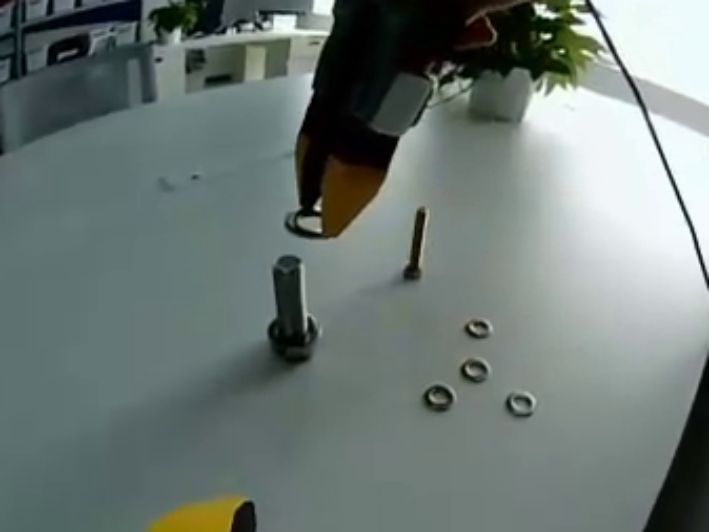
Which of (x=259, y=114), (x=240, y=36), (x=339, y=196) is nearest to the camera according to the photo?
(x=339, y=196)

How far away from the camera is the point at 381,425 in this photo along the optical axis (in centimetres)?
24.6

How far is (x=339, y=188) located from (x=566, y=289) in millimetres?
254

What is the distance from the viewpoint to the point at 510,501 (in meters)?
0.20

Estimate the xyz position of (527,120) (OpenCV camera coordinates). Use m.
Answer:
(0.382, -0.348, 0.943)

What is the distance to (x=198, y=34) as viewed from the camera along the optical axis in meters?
3.06

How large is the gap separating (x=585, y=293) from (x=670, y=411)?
144 mm

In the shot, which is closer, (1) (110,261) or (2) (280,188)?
(1) (110,261)

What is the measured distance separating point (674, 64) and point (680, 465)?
2.51m

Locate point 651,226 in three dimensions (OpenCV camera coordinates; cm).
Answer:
(39.9, -6.5, 51.0)

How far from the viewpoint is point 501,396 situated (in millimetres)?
263

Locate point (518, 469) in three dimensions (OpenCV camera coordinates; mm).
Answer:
(88, 114, 216)

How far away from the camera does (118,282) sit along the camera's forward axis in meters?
0.36

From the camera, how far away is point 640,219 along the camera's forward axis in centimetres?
52.8

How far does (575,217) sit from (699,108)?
216.2cm

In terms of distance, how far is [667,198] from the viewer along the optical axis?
0.62 metres

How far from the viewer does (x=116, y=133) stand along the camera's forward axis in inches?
30.58

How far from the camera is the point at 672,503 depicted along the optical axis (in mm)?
184

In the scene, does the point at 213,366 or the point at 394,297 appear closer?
the point at 213,366

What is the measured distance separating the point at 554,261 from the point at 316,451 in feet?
0.99

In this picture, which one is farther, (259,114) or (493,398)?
(259,114)

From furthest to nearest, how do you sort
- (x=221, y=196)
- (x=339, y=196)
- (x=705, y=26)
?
(x=705, y=26), (x=221, y=196), (x=339, y=196)

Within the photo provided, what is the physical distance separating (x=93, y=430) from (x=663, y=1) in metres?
2.78
